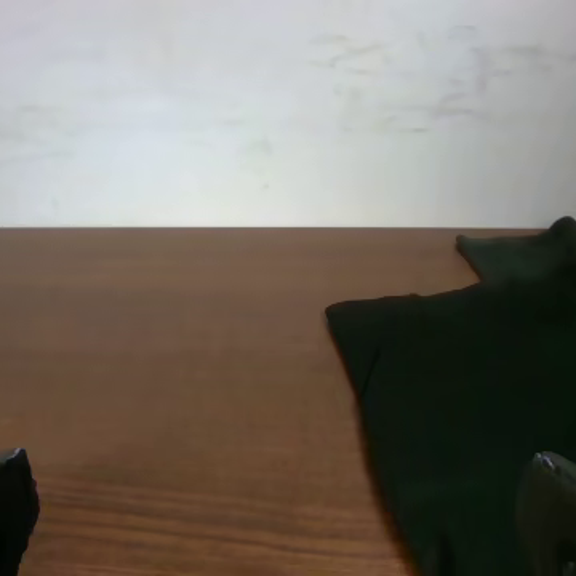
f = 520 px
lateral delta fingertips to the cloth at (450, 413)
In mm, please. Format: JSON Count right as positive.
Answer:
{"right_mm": 113}
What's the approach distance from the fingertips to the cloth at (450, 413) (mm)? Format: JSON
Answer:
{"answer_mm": 204}
